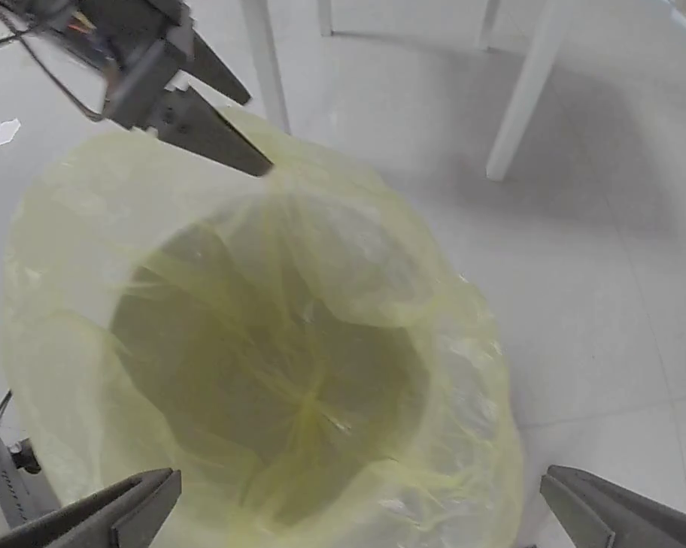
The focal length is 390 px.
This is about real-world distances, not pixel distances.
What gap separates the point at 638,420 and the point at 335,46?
0.850m

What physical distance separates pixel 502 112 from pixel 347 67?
1.014 ft

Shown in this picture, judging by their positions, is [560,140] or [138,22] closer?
[138,22]

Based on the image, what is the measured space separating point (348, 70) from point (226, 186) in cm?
56.5

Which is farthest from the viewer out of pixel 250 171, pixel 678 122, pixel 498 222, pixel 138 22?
pixel 678 122

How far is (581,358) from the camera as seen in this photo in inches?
17.64

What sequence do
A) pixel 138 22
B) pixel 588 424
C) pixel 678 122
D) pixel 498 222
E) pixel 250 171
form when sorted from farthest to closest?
pixel 678 122 > pixel 498 222 > pixel 588 424 > pixel 250 171 > pixel 138 22

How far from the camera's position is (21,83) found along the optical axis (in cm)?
80.4

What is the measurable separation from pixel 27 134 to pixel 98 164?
0.755 m

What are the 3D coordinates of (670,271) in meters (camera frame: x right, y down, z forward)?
(0.514, -0.006, 0.495)

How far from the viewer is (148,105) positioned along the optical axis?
6.84 inches

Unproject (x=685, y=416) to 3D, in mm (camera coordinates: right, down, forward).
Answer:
(467, 192, 400)

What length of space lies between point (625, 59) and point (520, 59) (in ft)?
1.035

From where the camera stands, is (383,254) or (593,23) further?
(593,23)

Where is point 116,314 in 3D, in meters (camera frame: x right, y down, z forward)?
(-0.152, 0.026, 0.239)

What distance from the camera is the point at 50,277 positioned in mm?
206

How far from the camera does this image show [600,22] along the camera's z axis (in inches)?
32.68

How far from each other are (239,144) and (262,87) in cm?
34.4

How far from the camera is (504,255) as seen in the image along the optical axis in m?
0.518

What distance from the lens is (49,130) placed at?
695mm

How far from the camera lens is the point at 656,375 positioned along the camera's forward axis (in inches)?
16.90

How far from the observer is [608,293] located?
48.5 centimetres
